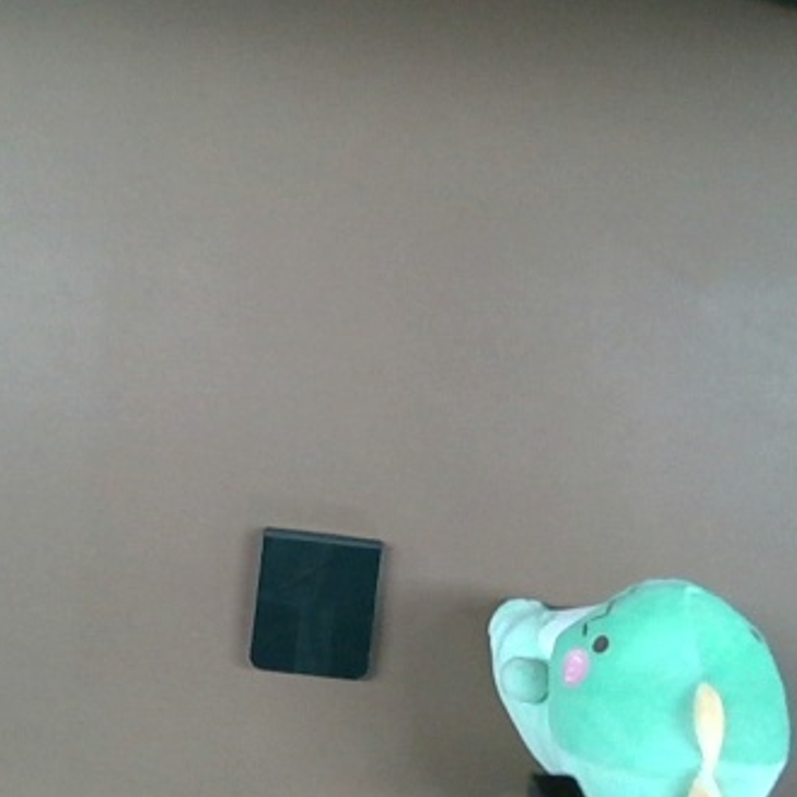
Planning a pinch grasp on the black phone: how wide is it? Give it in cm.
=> 7.5 cm
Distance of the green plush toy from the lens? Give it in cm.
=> 39.2 cm
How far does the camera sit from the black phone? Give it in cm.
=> 56.3 cm
